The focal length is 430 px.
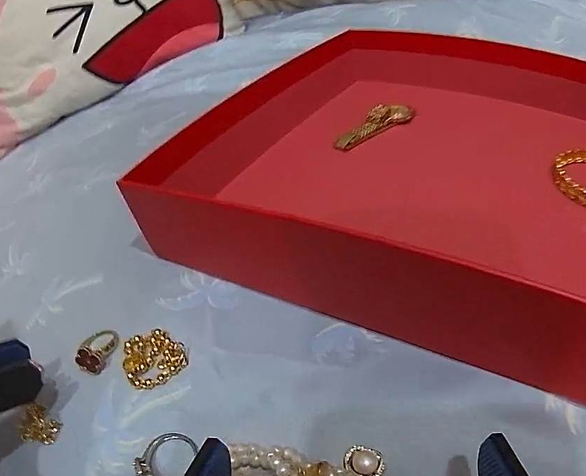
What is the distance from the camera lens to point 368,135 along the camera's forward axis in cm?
27.5

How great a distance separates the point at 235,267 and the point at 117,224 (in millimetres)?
119

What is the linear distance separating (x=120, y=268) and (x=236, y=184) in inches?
3.32

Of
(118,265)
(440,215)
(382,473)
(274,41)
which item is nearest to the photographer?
(382,473)

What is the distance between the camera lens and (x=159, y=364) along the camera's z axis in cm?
17.1

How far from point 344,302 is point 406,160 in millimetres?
123

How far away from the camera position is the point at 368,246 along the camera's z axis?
5.16 inches

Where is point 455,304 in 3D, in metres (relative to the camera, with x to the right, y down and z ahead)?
(0.049, 0.019, 0.125)

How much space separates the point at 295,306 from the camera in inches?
7.08

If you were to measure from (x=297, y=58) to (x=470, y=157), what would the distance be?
0.450ft

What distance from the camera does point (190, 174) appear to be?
23.6cm

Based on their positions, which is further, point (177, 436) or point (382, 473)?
point (177, 436)

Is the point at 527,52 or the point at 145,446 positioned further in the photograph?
the point at 527,52

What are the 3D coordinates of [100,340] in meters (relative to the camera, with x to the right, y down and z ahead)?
(-0.093, 0.044, 0.190)

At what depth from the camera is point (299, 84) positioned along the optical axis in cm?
29.8

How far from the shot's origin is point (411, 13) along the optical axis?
422 mm

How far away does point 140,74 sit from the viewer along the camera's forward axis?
50.2 cm

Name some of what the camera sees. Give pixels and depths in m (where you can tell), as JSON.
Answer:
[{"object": "red box", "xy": [410, 313], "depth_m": 0.141}, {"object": "silver ring", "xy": [164, 455]}, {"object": "cartoon pillow", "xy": [100, 10], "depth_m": 0.451}, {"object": "red-stone ring", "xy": [95, 350]}, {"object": "gold bead chain", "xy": [153, 359]}, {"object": "gold watch band", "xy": [373, 124]}]
